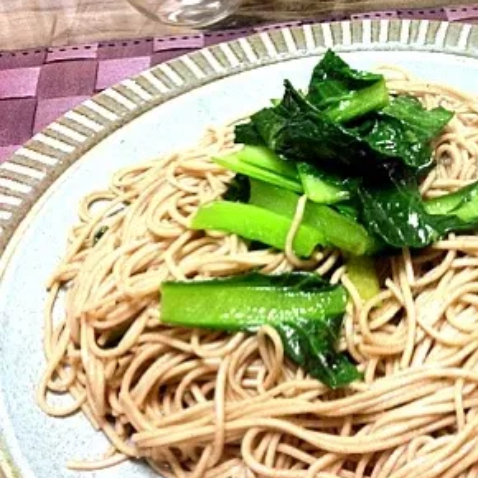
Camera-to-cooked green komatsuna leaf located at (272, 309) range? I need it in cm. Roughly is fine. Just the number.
55
